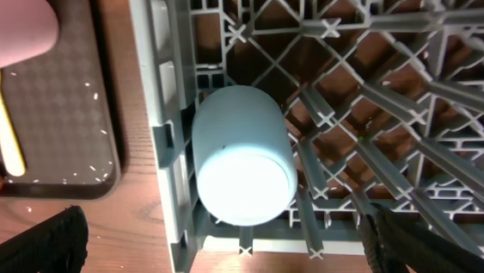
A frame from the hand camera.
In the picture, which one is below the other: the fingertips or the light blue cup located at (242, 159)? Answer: the fingertips
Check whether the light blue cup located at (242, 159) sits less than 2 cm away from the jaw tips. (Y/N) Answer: N
